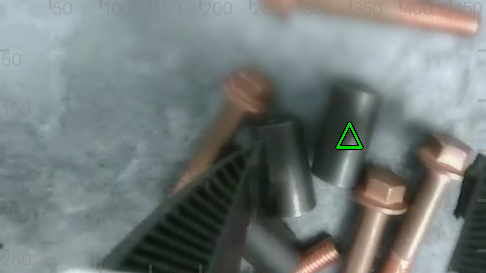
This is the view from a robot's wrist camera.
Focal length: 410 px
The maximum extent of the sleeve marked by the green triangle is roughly 3.5 centimeters.
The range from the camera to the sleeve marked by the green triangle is 13.9 centimeters.
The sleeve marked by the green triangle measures 1.7 centimeters across.
